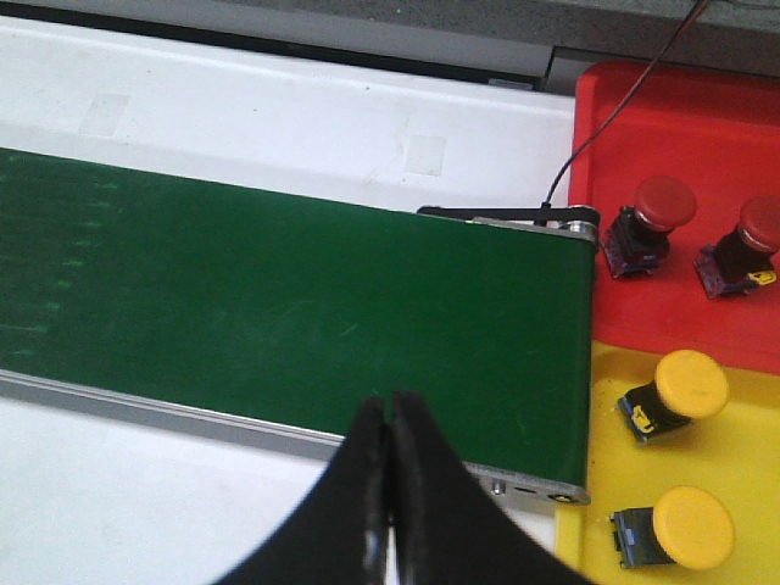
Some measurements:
[request] Left or right: in which direction does the yellow button located at (x=691, y=523) need to move to be horizontally centred, with the camera kept still?
A. right B. left
[reply] B.
[request] Judging by depth from the camera, is the red tray located at (x=702, y=128) farther or closer than the yellow button located at (x=691, y=523)?
A. farther B. closer
[reply] A.
[request] For moving the red tray located at (x=702, y=128) to the yellow button located at (x=691, y=523), state the direction in the image: up or down.
A. up B. down
[reply] B.
[request] With respect to the picture, does the red button located at (x=664, y=201) head down or up to reach the yellow plastic tray located at (x=726, y=453)?
A. up B. down
[reply] B.
[request] Does the red button located at (x=664, y=201) come in wider than 2 cm?
A. No B. Yes
[reply] B.
